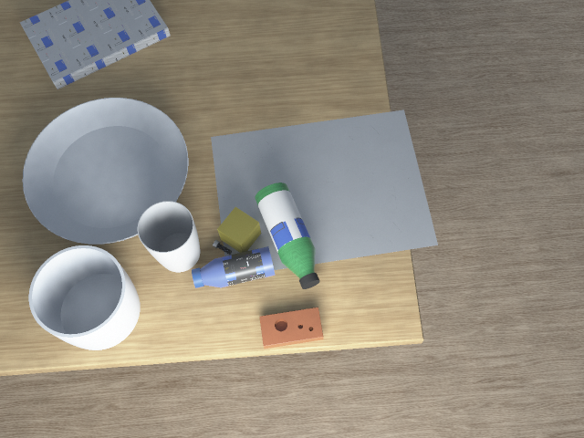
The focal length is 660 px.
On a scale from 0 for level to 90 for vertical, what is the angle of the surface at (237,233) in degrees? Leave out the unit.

0

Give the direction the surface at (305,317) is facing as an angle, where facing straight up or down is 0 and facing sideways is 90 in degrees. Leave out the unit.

0

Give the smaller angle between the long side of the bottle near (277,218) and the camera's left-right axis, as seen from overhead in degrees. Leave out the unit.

68

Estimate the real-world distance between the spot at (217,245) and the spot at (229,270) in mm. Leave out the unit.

71

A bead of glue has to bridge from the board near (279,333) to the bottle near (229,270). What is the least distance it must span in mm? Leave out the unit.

59

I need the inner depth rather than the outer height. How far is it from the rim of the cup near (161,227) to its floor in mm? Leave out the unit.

106

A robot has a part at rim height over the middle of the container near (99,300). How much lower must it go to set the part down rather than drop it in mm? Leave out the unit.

102

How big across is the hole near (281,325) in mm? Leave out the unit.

20

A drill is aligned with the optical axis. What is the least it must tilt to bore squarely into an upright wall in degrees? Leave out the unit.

67

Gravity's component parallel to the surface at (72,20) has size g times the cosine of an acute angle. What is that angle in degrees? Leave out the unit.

90

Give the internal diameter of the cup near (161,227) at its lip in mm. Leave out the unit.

80

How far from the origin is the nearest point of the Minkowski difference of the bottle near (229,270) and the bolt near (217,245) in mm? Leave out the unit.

13

